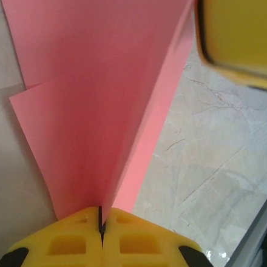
Measured from the fingertips, the rail seen at <260, 229> is 26.1 cm away.
